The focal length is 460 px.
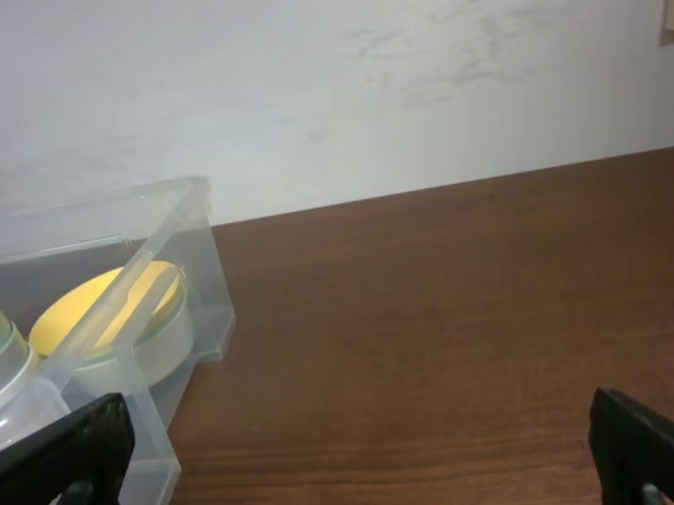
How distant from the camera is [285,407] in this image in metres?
0.328

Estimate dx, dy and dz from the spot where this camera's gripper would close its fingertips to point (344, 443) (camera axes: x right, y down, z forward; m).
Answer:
(0.003, 0.088, 0.195)

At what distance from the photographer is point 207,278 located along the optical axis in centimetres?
38.5

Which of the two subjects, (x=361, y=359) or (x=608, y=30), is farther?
(x=608, y=30)

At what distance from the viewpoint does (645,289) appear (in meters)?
0.346

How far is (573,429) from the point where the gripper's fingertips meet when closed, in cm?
22.7

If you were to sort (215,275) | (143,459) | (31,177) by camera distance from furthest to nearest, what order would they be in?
(31,177) → (215,275) → (143,459)

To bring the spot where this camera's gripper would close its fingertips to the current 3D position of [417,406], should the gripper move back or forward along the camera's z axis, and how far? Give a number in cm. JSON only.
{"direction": "forward", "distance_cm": 20.8}

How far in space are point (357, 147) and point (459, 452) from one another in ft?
1.319

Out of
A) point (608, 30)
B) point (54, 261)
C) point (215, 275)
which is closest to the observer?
point (215, 275)

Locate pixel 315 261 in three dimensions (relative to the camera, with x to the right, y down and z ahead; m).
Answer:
(-0.023, 0.010, 0.499)

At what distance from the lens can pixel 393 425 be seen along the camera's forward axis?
294 millimetres

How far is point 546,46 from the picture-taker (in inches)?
19.42

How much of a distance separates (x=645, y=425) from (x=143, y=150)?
63.6 centimetres

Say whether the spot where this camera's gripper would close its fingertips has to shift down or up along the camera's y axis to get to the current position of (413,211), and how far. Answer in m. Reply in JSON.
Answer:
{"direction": "up", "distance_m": 0.085}

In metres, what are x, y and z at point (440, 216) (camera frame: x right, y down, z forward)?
(0.119, -0.041, 0.521)

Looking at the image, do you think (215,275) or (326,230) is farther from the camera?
(326,230)

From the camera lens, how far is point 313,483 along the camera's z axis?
272mm

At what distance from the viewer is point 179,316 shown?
343 millimetres

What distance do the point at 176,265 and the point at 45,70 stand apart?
41.2 cm

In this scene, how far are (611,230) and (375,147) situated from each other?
0.283 meters

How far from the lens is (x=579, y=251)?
407mm

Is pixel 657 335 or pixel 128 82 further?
pixel 128 82

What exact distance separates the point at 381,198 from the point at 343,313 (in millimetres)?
236

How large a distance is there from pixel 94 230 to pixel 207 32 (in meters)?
0.265

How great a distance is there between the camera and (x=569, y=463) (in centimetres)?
24.6

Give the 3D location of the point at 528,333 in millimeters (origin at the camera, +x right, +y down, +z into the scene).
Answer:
(144, 60, 336)
